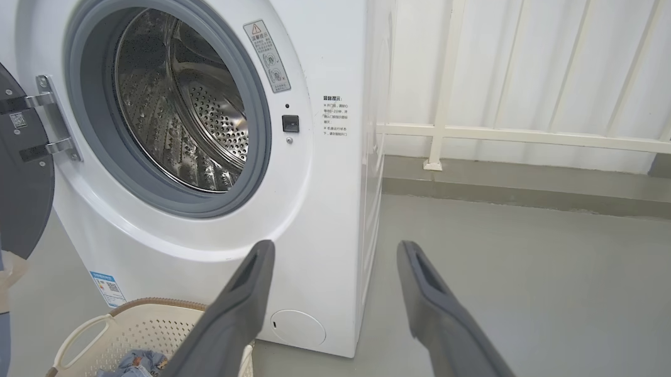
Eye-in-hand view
At what distance from the camera does the spot at (78, 112) appear?
a. 106.2cm
b. 45.1cm
c. 69.3cm
d. 163.0cm
b. 45.1cm
Who's closer to the camera, the spot at (412, 359) or the spot at (61, 82)?
a. the spot at (61, 82)
b. the spot at (412, 359)
a. the spot at (61, 82)
Measure the straight-line distance from the spot at (78, 112) to the spot at (412, 359).
a. 70.8cm
b. 50.1cm
a. 70.8cm
